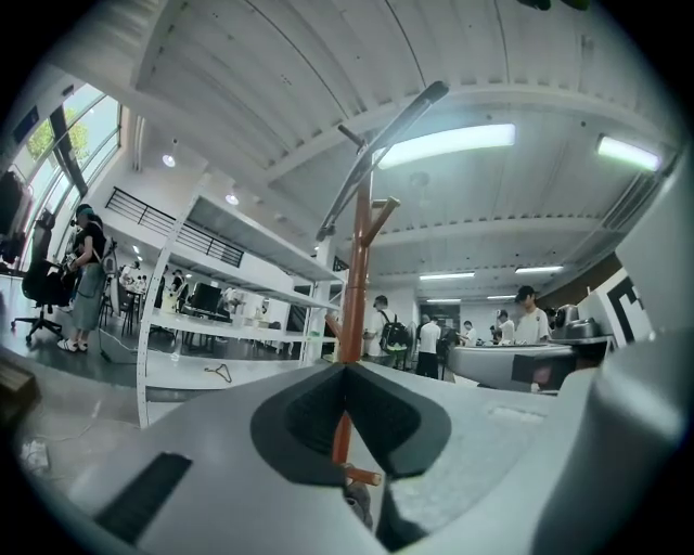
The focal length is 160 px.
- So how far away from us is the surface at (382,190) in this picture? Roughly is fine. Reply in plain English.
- Looks like 199 cm.
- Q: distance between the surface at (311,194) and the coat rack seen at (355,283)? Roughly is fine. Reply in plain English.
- approx 236 cm
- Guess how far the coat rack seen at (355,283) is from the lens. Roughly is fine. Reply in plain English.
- About 27 cm.
